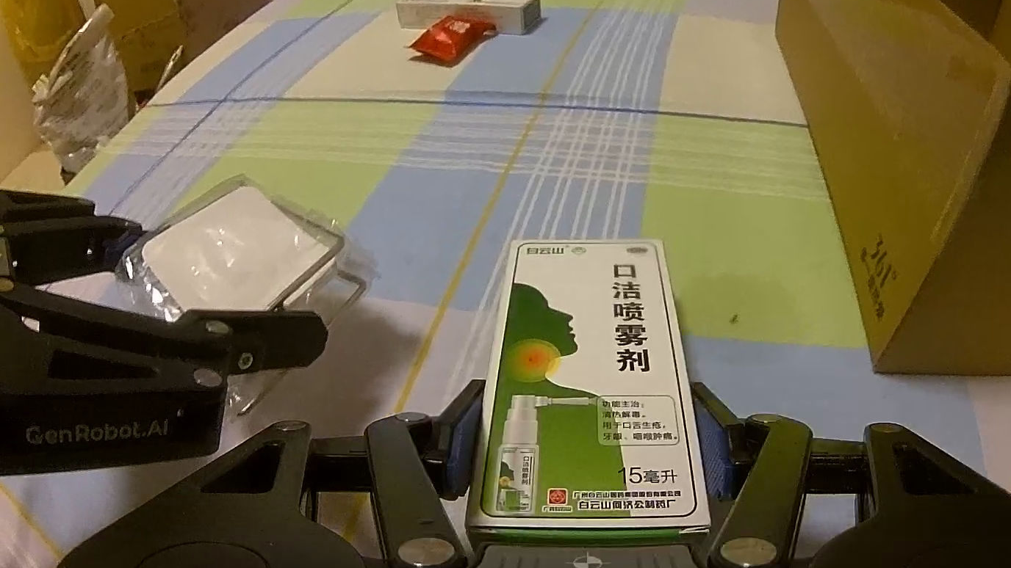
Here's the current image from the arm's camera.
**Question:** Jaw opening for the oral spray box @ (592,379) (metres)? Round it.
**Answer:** 0.05 m

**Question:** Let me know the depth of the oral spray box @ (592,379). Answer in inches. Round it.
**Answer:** 5 in

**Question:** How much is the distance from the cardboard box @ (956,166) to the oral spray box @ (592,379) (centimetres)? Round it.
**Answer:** 12 cm

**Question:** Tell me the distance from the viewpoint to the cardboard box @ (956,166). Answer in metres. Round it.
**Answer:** 0.13 m

